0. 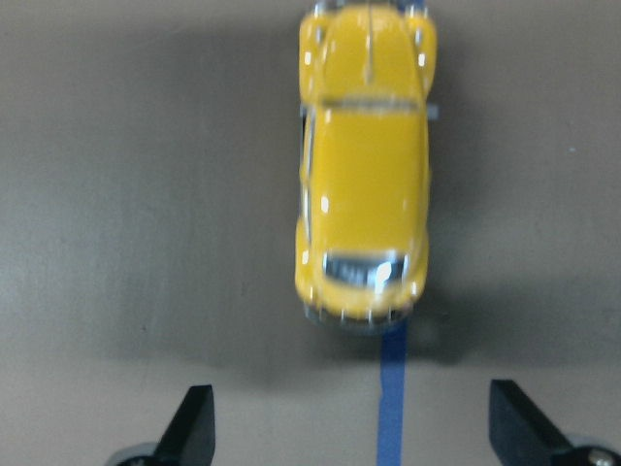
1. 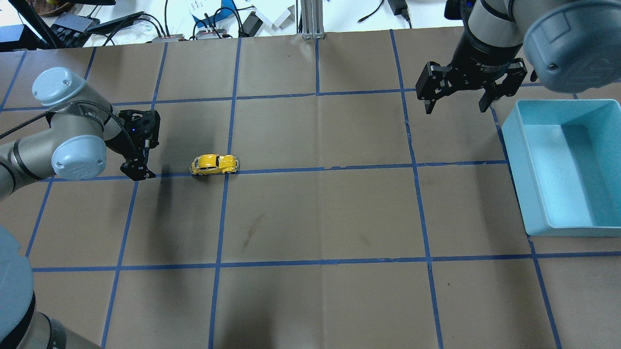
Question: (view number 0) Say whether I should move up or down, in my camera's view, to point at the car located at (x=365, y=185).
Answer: Up

